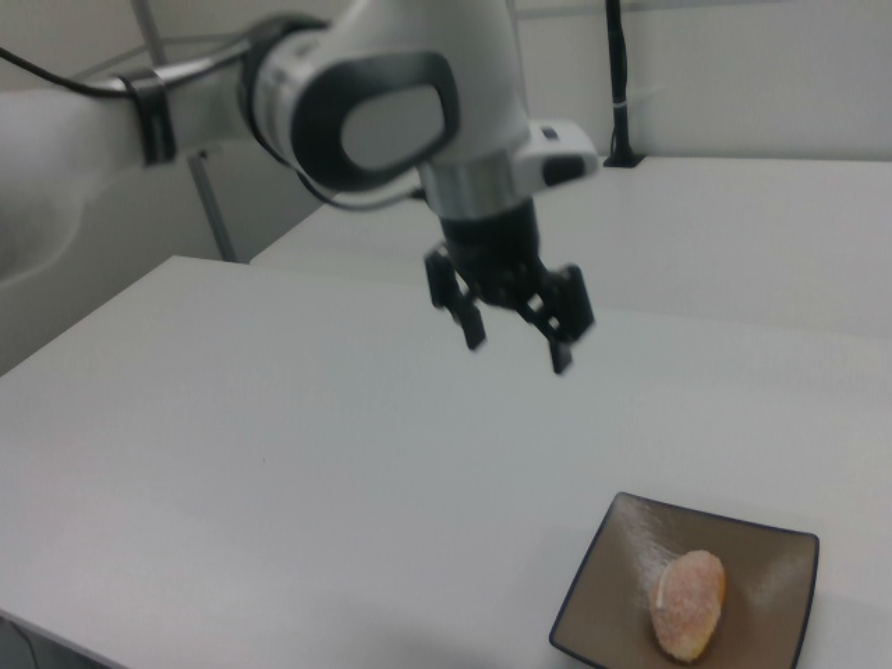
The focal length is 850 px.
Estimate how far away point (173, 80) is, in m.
0.570
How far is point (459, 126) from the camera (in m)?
0.568
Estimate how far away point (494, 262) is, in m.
0.643
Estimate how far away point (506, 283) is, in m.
0.677
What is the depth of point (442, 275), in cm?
72.2
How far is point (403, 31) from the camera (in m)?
0.521
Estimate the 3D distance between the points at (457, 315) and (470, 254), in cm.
10.9
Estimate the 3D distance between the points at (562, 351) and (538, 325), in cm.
3.3
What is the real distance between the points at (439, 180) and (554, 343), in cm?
17.3
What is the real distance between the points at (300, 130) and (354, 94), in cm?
4.0
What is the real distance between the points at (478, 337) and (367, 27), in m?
0.325
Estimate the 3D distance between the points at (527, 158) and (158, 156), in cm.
25.6
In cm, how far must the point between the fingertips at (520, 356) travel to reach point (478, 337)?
4.4
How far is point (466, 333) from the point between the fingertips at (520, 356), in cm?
5.2
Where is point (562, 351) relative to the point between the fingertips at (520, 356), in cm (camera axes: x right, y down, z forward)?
3.0, -0.5, -4.9
